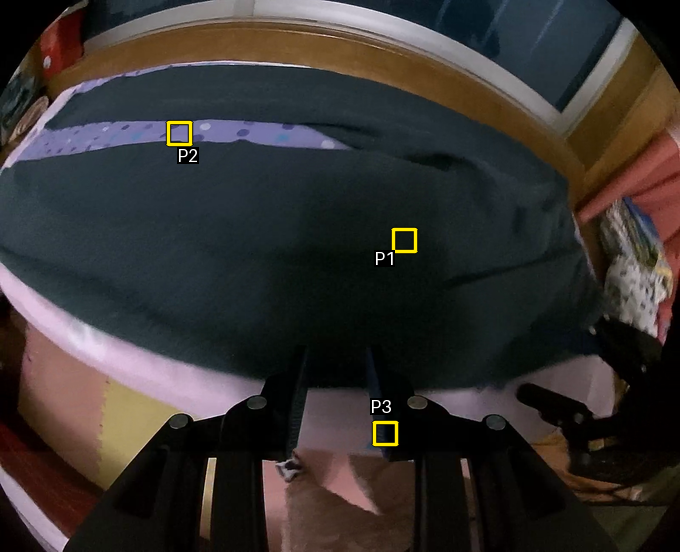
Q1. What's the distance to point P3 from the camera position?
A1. About 7.0cm

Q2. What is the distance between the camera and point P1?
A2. About 17.3cm

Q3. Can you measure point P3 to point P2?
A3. About 29.0cm

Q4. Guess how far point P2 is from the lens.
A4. About 19.5cm

